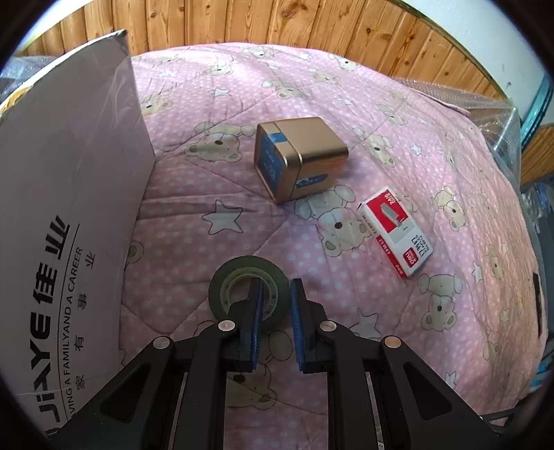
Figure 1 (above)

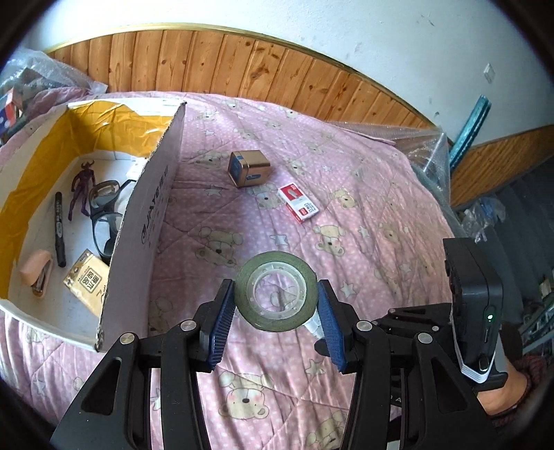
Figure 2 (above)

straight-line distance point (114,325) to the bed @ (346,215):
38.8 centimetres
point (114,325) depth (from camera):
9.2 centimetres
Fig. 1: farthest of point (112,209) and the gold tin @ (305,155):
The gold tin @ (305,155)
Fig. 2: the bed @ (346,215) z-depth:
39.0 centimetres
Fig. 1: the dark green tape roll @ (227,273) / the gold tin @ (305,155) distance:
8.4 centimetres
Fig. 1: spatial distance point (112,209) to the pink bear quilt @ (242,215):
8.9 centimetres
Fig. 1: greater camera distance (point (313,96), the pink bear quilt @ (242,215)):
Point (313,96)
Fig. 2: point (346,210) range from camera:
39.7 centimetres
